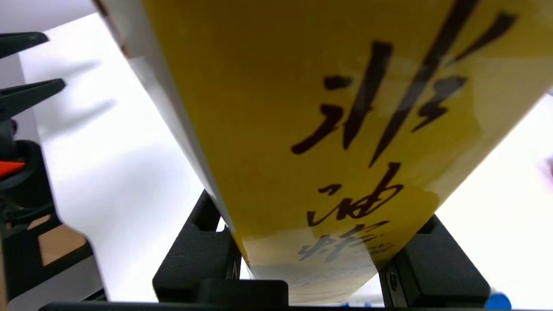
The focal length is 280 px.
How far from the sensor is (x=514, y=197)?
305mm

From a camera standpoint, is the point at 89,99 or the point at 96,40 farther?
the point at 96,40

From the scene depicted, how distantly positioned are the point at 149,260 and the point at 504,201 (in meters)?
0.383

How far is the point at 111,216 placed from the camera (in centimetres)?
31.1

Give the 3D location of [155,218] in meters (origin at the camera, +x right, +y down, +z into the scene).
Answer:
(-0.136, 0.067, 0.308)

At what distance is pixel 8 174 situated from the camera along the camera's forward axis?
0.344 m

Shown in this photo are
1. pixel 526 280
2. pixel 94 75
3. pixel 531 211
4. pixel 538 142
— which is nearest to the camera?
pixel 526 280

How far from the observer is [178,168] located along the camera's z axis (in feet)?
1.118

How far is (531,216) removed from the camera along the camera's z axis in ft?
0.961

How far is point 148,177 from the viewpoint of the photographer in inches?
13.20

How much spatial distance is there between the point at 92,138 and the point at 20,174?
93 mm

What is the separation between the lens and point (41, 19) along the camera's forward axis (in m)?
0.517

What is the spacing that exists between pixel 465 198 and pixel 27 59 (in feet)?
2.232

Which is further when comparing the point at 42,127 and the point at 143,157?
the point at 42,127

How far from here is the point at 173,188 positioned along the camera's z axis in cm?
32.6

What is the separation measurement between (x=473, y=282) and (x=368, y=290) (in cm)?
20.6

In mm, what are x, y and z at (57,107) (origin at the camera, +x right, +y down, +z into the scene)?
(-322, -73, 404)
